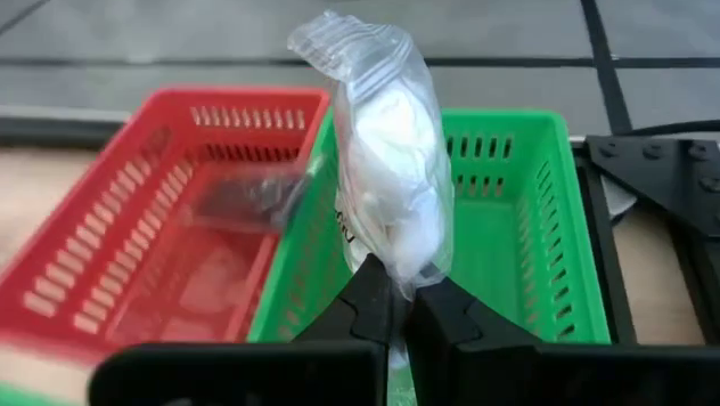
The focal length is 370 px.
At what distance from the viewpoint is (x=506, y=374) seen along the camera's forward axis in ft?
0.140

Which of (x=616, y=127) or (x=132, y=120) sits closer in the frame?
(x=132, y=120)

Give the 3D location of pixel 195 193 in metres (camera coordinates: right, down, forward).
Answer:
(-0.107, -0.006, 0.239)

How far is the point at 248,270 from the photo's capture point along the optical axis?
203 millimetres

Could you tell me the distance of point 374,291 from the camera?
79 millimetres

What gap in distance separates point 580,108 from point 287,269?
1600 millimetres

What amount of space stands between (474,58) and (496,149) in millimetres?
1702

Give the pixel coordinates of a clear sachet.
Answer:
(387, 192)

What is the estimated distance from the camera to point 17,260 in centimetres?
15.7

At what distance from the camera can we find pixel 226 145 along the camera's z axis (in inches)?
9.51

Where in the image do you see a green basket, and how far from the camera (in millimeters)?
(509,225), 195 millimeters

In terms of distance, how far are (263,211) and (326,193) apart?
3.0cm

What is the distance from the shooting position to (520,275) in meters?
0.176

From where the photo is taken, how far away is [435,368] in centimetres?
6.8

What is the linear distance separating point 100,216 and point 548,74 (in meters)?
1.757

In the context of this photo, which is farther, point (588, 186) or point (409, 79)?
point (588, 186)

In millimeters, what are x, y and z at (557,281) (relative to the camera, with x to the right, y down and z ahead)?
(75, 30, 140)

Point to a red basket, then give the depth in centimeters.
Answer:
(166, 259), 21.6 centimeters

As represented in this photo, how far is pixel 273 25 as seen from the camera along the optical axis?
2.181 meters

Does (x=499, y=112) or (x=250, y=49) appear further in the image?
(x=250, y=49)
